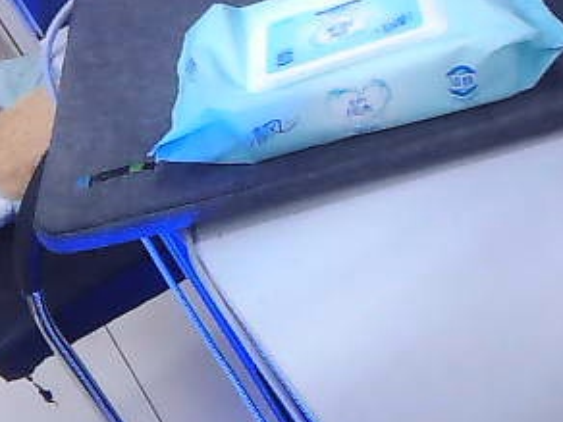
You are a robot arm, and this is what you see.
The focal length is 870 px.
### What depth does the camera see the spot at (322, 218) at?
49.4 cm from the camera.

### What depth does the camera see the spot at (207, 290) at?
50.1 cm from the camera.

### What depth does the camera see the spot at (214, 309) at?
49.9 cm from the camera.

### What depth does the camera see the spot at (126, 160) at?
54.5 cm from the camera.

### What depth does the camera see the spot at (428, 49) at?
46.0 cm from the camera.

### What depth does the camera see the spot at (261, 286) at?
47.3 cm from the camera.

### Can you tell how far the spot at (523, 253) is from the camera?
42.5 cm, roughly.

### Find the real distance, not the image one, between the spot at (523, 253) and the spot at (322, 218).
Estimated: 11.9 cm.

